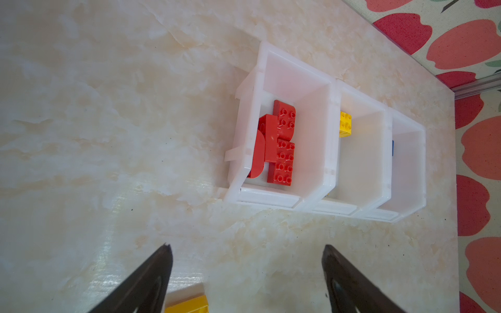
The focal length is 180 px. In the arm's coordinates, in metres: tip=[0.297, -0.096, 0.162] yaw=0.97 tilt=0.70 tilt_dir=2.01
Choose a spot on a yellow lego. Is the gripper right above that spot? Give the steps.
Yellow lego: at (345, 125)
Spot straight below the gripper: (200, 207)
Gap right in the picture ≈ 0.234 m
Gap up in the picture ≈ 0.120 m
Picture right, in the arm's axes = (cos(yaw), sin(yaw)) = (cos(0.97), sin(0.97)) = (0.565, 0.825)
Picture up, in the arm's axes = (-sin(yaw), cos(yaw)) = (-0.825, 0.565)
Move = gap right * picture right + gap up * picture up = 0.234 * (0.565, 0.825) + 0.120 * (-0.825, 0.565) = (0.033, 0.261) m
Target = tip + move = (0.297, -0.096) + (0.033, 0.261) = (0.330, 0.165) m
Length of the move = sqrt(0.033^2 + 0.261^2) = 0.263 m
Lined up (within 0.02 m)? 0.263 >= 0.02, so no
